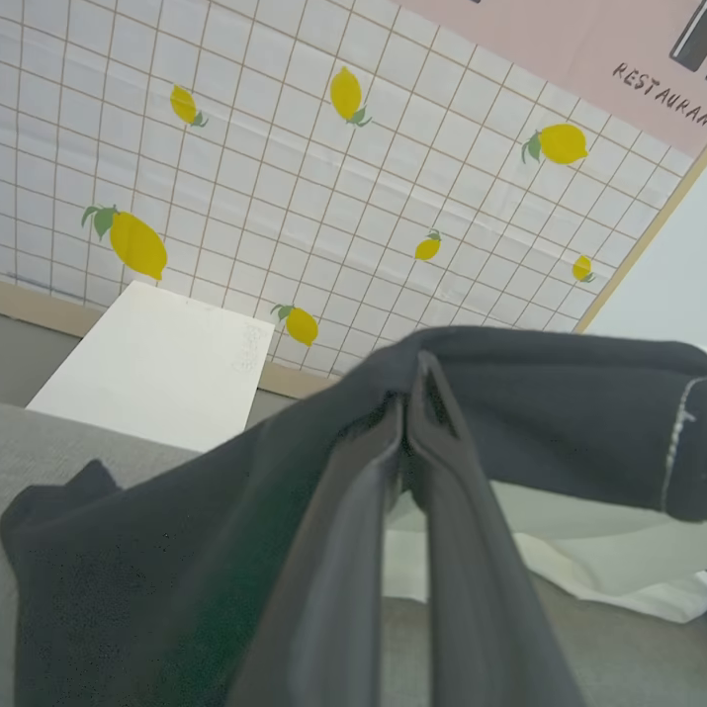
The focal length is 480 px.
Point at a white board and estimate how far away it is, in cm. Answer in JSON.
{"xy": [155, 360], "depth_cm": 61.8}
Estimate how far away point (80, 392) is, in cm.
53.7
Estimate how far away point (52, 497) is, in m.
0.22
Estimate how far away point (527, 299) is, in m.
0.76
